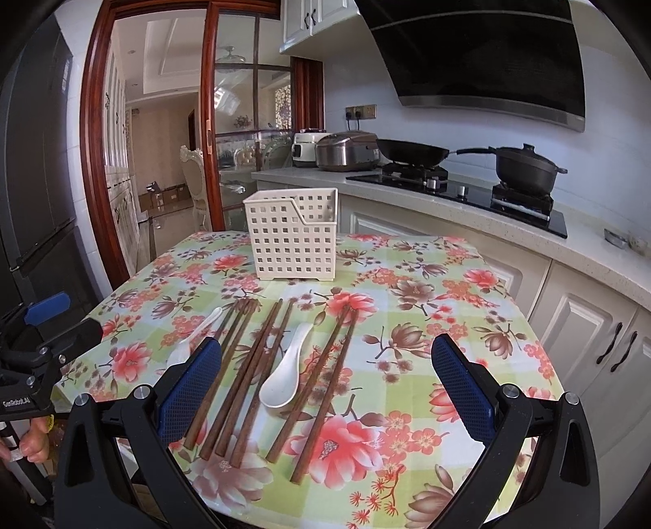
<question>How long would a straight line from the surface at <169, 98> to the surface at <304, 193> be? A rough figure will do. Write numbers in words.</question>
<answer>five thousand five hundred eleven millimetres</answer>
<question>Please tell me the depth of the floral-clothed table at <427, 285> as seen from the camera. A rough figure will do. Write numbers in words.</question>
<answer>four hundred twenty-four millimetres</answer>
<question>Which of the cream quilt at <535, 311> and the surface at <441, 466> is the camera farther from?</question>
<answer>not in the image</answer>
